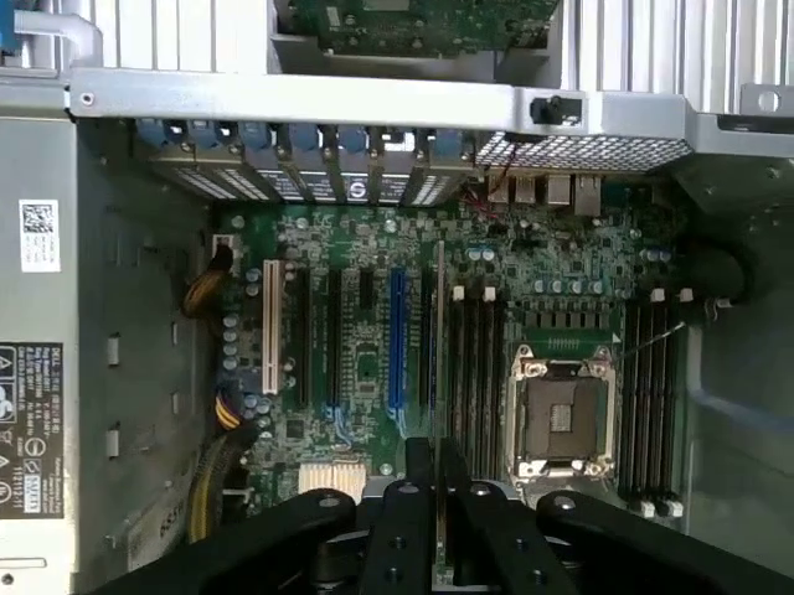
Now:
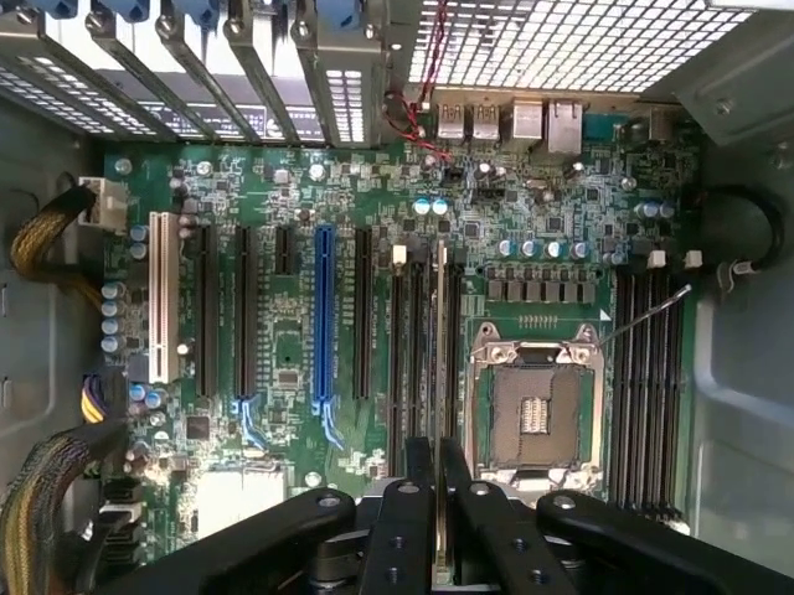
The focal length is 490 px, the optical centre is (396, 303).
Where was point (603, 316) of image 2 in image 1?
[615, 339]
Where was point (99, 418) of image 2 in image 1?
[235, 422]
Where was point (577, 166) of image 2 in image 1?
[595, 222]
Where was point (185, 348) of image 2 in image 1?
[290, 367]
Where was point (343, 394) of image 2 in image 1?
[410, 402]
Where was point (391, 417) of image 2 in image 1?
[448, 419]
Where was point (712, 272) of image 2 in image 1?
[701, 304]
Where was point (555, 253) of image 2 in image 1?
[578, 290]
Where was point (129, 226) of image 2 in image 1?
[243, 269]
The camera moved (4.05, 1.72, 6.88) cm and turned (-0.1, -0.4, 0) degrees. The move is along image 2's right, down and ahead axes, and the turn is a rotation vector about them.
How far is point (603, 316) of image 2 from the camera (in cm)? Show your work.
Match in image 1: (615, 339)
Lens distortion: small
With the camera's turn undone = (615, 339) rotated by (0.1, 0.4, 0) degrees = (619, 338)
Disparity in y = 338 - 316 = 22 px
Pixels from centre = 338 - 303 = 35 px
Depth = (focal length · move down - pixels from centre · move ahead) / disparity = (490 · 1.72 - 35 · 6.88) / 22 = (842.8 - 240.8) / 22 = 602 / 22 = 27.4 cm
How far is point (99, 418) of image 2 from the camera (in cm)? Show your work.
Match in image 1: (235, 422)
Lens distortion: small
With the camera's turn undone = (235, 422) rotated by (0.1, 0.4, 0) degrees = (239, 421)
Disparity in x = 239 - 99 = 140 px
Pixels from centre = 239 - 396 = -157 px
Depth = (focal length · move right - pixels from centre · move ahead) / disparity = (490 · 4.05 - (-157) · 6.88) / 140 = (1984.5 - (-1080.16)) / 140 = 3064.66 / 140 = 21.9 cm
